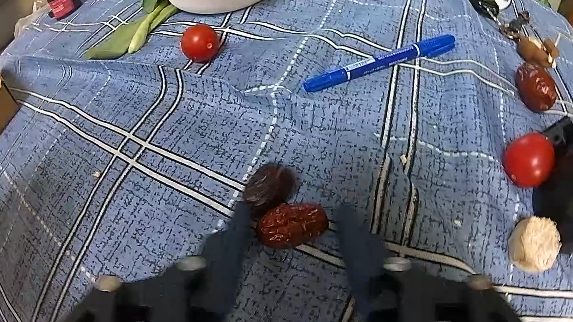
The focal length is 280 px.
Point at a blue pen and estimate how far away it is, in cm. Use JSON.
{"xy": [380, 63], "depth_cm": 18.4}
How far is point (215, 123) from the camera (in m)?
0.17
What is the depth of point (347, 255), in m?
0.09
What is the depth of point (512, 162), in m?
0.12
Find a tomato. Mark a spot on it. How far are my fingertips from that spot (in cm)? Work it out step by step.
Where the fingertips would meet: at (292, 213), depth ≈ 12.9 cm
Tomato: at (200, 42), depth ≈ 19.2 cm
Forward = object depth - fingertip depth = 19.2 - 12.9 = 6.3 cm
Right of the fingertips ≈ -6.7 cm
Down from the fingertips ≈ -10.4 cm
Straight-line distance = sqrt(forward^2 + right^2 + down^2) = sqrt(6.3^2 + (-6.7)^2 + (-10.4)^2) = 13.9 cm
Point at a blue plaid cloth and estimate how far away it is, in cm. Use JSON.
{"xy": [184, 136], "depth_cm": 16.2}
